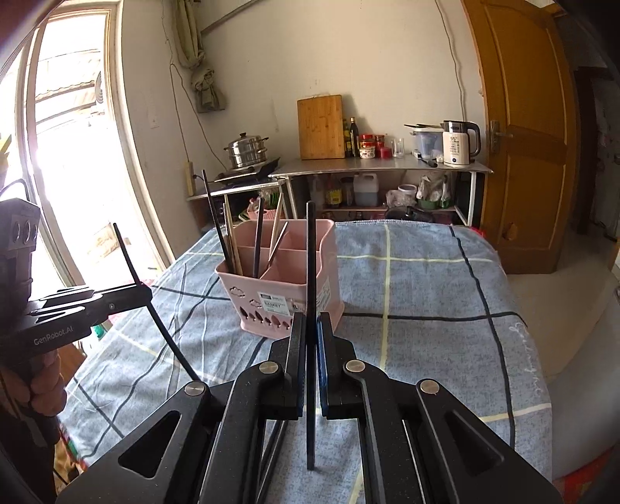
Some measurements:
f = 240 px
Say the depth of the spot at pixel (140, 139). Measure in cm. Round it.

101 centimeters

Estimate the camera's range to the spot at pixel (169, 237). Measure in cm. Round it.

134 centimeters

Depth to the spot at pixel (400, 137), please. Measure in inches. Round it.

52 inches

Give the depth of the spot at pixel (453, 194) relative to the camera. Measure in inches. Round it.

51 inches

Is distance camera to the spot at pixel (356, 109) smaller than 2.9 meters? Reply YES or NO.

YES

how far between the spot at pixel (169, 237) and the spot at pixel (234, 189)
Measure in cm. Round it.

53 centimeters

